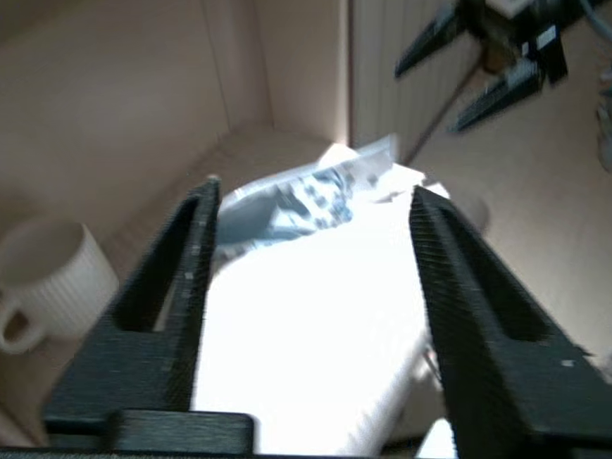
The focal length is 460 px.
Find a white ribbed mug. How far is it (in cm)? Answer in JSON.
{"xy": [53, 277], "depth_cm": 40.4}
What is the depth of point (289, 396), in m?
0.395
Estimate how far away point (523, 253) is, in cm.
131.3
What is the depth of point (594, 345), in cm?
111.8
